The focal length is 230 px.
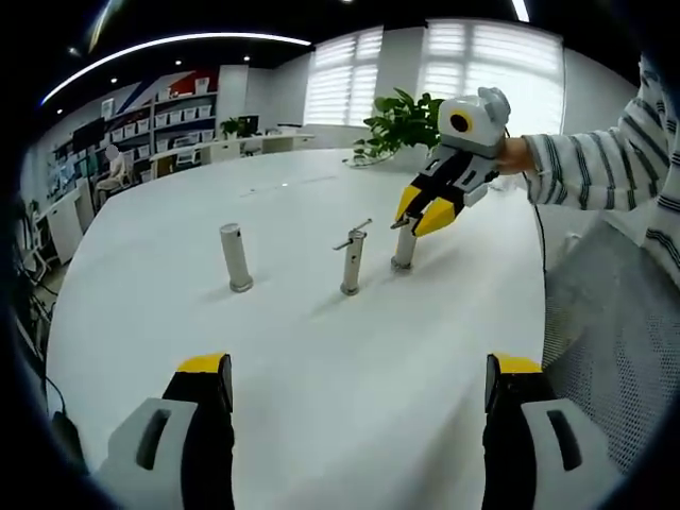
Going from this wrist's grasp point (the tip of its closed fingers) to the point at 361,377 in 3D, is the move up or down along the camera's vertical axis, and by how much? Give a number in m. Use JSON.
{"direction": "down", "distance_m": 0.026}

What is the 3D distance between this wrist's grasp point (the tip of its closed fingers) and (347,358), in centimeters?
4.7

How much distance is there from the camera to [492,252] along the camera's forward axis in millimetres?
338

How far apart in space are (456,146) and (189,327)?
345mm

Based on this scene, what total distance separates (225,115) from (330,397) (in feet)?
17.65

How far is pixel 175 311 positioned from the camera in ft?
0.53

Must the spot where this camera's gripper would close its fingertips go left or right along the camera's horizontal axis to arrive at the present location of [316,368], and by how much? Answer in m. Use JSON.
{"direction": "left", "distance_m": 0.032}

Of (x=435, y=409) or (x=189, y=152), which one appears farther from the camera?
(x=189, y=152)

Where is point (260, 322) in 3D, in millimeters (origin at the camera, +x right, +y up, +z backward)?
(-81, -54, -175)

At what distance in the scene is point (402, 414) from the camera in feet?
0.40

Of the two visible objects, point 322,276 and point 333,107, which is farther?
point 333,107

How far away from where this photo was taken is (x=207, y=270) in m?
0.22

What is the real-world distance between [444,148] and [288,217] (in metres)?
0.26

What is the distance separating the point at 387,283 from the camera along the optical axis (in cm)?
24.1

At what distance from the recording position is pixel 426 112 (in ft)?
2.47

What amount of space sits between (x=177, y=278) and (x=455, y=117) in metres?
0.36

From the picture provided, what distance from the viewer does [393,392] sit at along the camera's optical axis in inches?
5.39

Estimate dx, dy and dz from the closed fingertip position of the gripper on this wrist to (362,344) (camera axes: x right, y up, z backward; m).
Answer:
(0.003, -0.010, -0.056)

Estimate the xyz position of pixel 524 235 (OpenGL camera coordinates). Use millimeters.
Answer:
(434, 62, -454)

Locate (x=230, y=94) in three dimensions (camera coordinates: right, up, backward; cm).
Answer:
(-268.5, 355.6, -326.8)

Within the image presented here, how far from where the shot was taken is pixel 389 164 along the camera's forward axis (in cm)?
90.3

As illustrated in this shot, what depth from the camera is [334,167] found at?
743mm

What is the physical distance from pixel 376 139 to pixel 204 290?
32.00 inches

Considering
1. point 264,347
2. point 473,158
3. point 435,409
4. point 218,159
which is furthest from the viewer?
point 218,159

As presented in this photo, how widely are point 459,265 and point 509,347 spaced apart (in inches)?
5.62

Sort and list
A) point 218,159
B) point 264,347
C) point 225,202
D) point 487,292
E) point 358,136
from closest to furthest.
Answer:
point 264,347 → point 487,292 → point 225,202 → point 218,159 → point 358,136

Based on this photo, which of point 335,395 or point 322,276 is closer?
point 335,395
